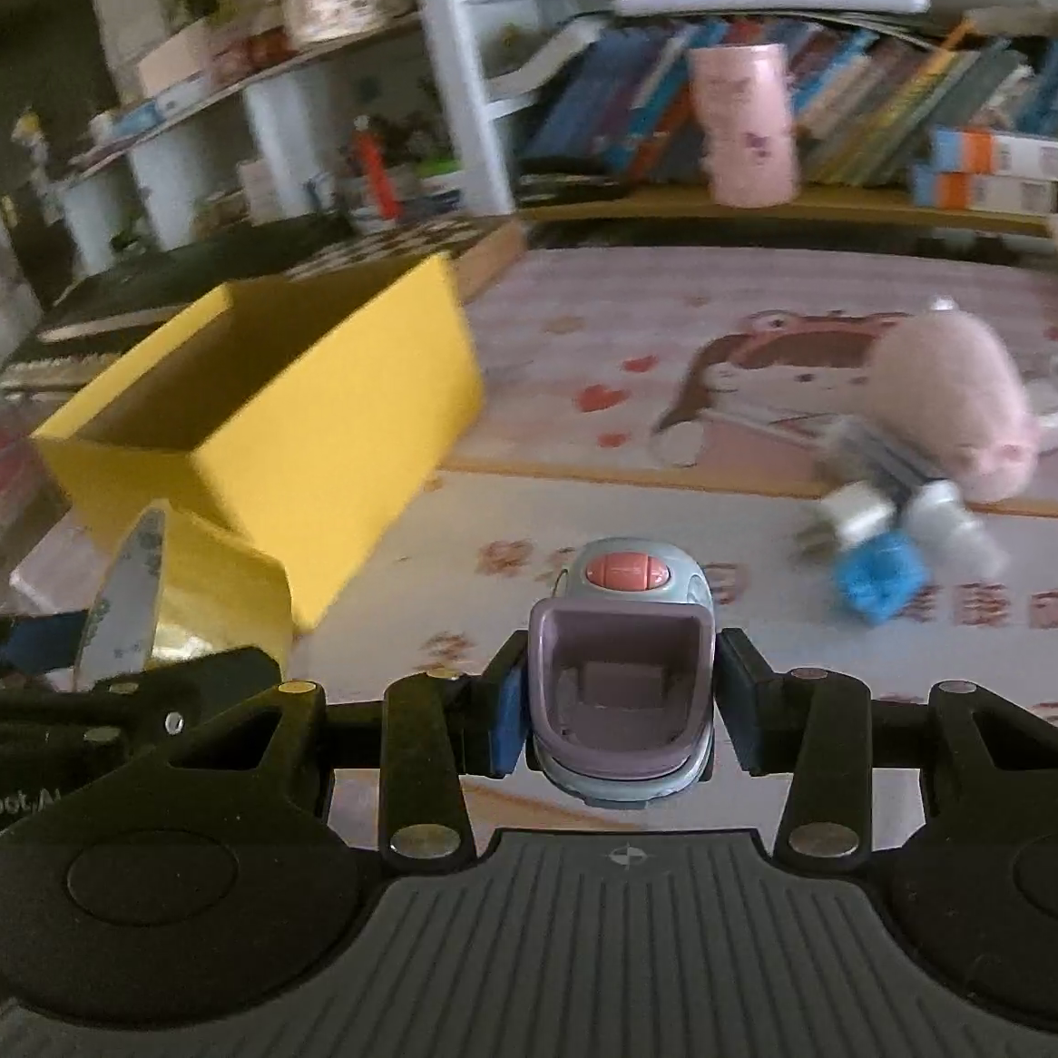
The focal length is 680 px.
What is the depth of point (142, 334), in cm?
77.5
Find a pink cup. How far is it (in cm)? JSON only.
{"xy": [740, 85], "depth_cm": 54.0}
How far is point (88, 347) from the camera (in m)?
0.824
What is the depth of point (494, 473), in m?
0.404
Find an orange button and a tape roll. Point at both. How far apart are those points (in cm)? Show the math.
Orange button: pixel (620, 569), depth: about 12.9 cm
Tape roll: pixel (186, 590), depth: about 14.8 cm
Gap across the image: about 11.4 cm
Depth gap = 14.8 - 12.9 = 1.9 cm
Straight-line distance = sqrt(gap across the image^2 + depth gap^2) = sqrt(11.4^2 + 1.9^2) = 11.6 cm
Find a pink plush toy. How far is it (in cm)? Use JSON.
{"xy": [947, 388], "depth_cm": 29.6}
